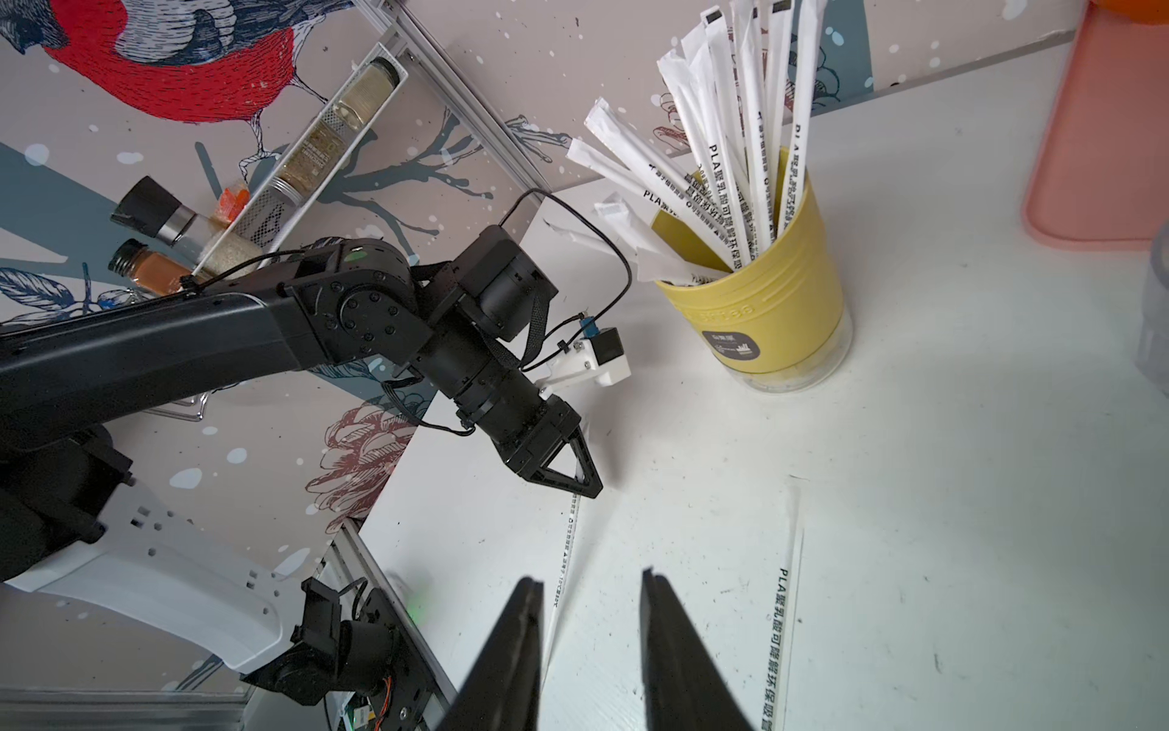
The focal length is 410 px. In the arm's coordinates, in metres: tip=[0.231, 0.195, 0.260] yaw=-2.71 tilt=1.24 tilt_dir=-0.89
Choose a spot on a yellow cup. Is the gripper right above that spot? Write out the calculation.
Yellow cup: at (773, 323)
Spot straight below the gripper: (824, 681)
Offset right in the image ≈ 0.048 m (measured parallel to the ground, though from here the point appears left of the landing spot)
Offset up in the image ≈ 0.176 m
Image right, in the arm's axes = (cos(yaw), sin(yaw)) = (cos(-2.71), sin(-2.71)) = (-0.908, -0.418)
Image up, in the arm's axes = (-sin(yaw), cos(yaw)) = (0.418, -0.908)
Move = offset right × image right + offset up × image up = 0.048 × (-0.908, -0.418) + 0.176 × (0.418, -0.908) = (0.030, -0.180) m
Target = tip + move = (0.231, 0.195) + (0.030, -0.180) = (0.261, 0.015) m
Length of the move = √(0.030² + (-0.180)²) = 0.182 m
Lined up (within 0.02 m)? 0.182 ≥ 0.02, so no
